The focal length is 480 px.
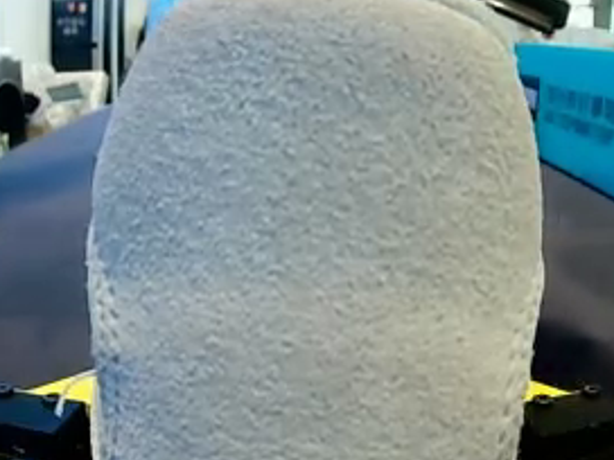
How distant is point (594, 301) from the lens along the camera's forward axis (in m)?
0.220

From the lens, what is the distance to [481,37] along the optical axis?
6.6 centimetres

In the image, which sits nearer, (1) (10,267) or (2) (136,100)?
(2) (136,100)

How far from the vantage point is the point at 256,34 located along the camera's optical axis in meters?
0.062

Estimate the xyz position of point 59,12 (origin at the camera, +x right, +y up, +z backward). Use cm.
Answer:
(-241.2, 207.5, -380.9)

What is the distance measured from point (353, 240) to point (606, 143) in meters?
0.443

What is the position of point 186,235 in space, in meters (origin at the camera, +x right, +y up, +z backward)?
(-0.016, -0.001, -0.061)

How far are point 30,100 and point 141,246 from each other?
12.833 ft

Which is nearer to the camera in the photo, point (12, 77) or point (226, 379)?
point (226, 379)

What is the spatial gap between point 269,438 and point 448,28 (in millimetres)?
63

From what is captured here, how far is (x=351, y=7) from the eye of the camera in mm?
62

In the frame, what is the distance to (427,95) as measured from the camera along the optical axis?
0.062m

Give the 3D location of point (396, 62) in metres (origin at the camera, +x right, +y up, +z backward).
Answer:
(0.012, 0.023, -0.062)

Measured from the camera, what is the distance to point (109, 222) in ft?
0.210

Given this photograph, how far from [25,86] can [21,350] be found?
4065 mm

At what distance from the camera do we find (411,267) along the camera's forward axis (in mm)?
61

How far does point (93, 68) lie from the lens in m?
4.008

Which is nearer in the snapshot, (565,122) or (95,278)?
(95,278)

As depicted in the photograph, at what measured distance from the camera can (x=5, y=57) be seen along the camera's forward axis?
2755 millimetres

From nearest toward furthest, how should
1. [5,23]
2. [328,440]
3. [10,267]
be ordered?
[328,440]
[10,267]
[5,23]

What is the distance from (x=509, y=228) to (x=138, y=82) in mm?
58

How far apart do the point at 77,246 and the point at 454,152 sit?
258 mm

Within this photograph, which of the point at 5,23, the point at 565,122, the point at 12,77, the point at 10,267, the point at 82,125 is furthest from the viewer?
the point at 5,23
